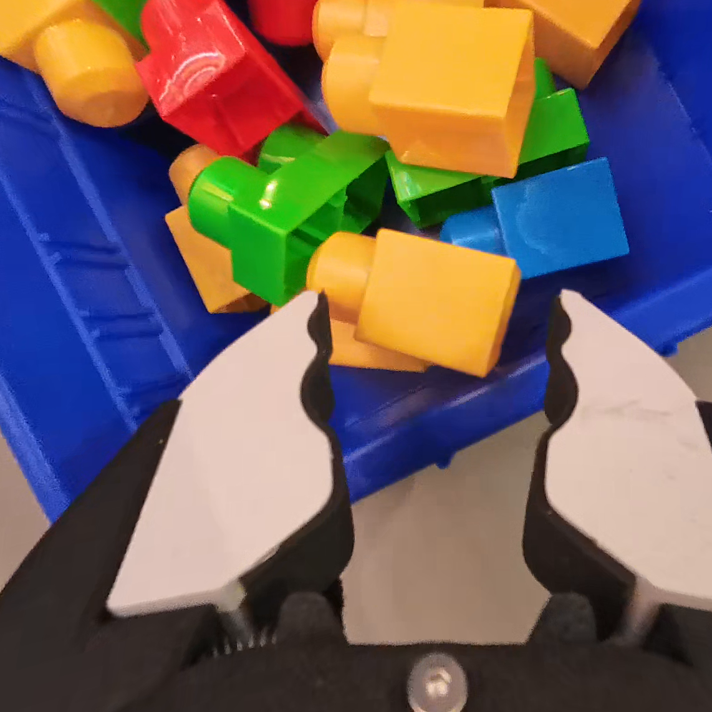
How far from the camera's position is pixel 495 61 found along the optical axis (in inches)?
4.71

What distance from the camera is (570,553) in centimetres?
6.4

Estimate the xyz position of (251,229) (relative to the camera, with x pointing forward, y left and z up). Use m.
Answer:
(0.146, 0.027, 0.035)

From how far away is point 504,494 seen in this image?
0.639 feet

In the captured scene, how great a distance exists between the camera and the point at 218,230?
15.7 cm

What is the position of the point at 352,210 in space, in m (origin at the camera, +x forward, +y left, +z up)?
(0.180, -0.001, 0.052)

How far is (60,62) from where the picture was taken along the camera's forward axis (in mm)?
161

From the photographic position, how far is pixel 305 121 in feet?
0.58

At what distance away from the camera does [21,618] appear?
0.07 meters

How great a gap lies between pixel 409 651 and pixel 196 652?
0.081 feet

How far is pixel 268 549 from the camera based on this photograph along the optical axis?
6.9cm

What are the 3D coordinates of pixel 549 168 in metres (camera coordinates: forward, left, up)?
(0.158, -0.067, 0.063)

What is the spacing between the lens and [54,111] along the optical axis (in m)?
0.18
